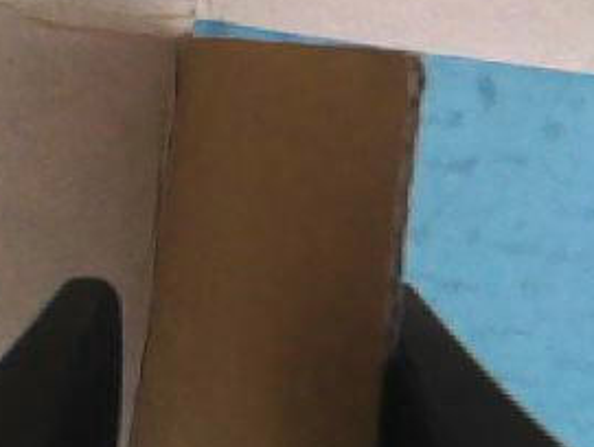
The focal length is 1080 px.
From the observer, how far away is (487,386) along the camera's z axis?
99 millimetres

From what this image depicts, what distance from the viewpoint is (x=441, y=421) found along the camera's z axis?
93 mm

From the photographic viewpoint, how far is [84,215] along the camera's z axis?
0.575 feet

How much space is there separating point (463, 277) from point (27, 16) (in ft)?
0.303

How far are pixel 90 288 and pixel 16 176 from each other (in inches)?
2.42

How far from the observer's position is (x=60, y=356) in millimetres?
99

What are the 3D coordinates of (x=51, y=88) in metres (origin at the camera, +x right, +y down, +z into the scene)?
(-0.039, -0.021, 0.168)

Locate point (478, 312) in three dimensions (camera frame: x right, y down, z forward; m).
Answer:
(0.033, 0.016, 0.207)

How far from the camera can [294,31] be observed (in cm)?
17.9

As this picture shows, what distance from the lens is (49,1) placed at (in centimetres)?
16.4

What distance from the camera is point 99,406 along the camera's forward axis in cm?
10.6

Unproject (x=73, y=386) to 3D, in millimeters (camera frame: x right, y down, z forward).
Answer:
(-19, 14, 95)

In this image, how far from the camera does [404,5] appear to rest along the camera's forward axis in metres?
0.184

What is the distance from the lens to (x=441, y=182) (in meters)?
0.198
